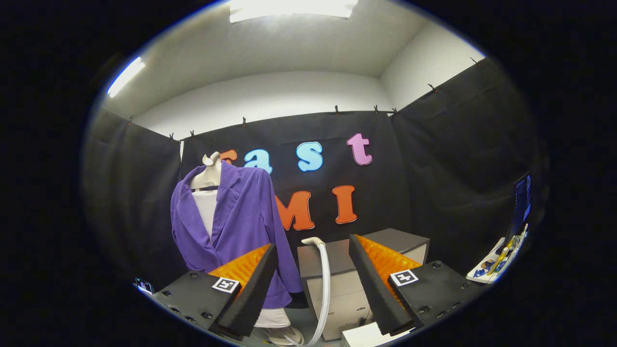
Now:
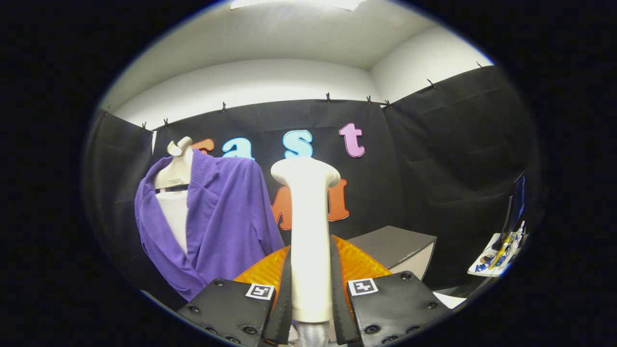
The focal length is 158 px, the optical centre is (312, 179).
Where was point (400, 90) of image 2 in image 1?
[408, 97]
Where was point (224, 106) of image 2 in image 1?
[244, 120]
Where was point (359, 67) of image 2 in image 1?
[369, 75]
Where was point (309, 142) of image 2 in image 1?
[320, 153]
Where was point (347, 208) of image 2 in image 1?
[355, 212]
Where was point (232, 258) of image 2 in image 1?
[244, 239]
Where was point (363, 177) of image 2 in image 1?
[371, 183]
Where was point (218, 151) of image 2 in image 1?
[241, 160]
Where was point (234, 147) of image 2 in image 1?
[254, 158]
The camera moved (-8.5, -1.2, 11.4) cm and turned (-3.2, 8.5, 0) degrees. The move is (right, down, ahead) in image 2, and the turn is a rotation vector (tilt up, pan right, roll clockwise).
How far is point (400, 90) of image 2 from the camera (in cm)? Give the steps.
Same point in image 1: (408, 97)
Lens distortion: too large to triangulate
Estimated depth ≈ 135.7 cm
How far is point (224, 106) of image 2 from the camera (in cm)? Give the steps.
Same point in image 1: (244, 120)
Lens distortion: too large to triangulate
Estimated depth ≈ 88.1 cm
